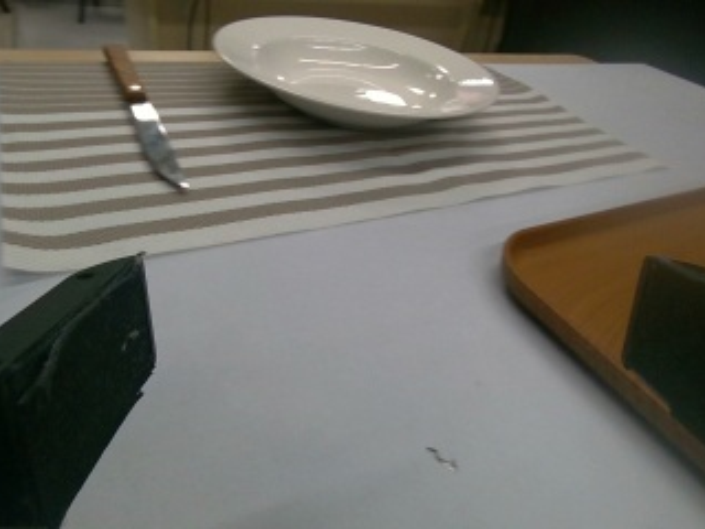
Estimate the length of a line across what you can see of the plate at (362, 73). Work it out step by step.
Real size ≈ 19.1 cm
Edges: (216, 52), (494, 98)
Size in the image = sqrt((494 - 216)^2 + (98 - 52)^2) = 282 px
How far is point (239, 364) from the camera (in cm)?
16.8
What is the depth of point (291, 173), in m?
0.274
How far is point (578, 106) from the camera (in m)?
0.472
